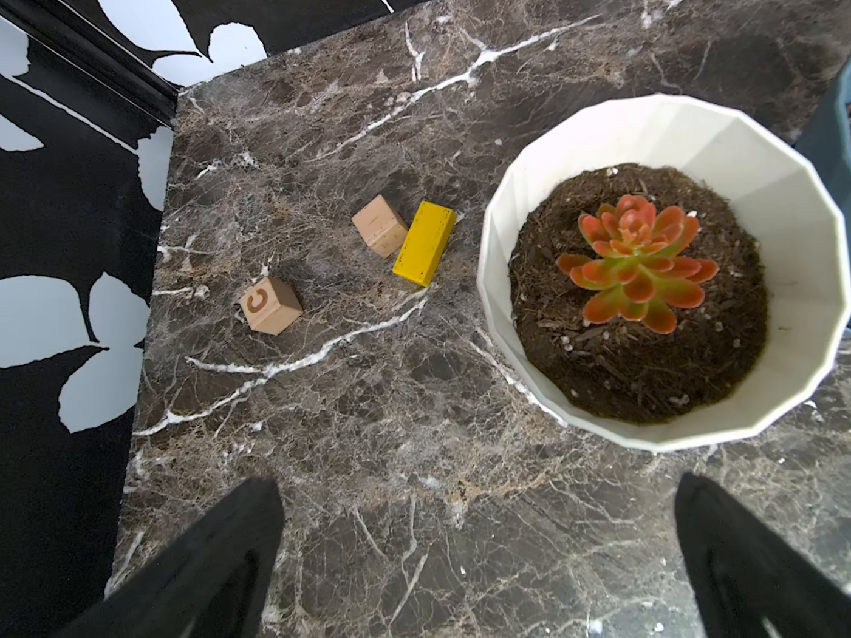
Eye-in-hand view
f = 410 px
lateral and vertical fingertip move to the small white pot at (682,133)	9.6 cm to the right, 5.3 cm up
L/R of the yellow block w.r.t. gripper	left
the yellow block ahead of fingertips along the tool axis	22.7 cm
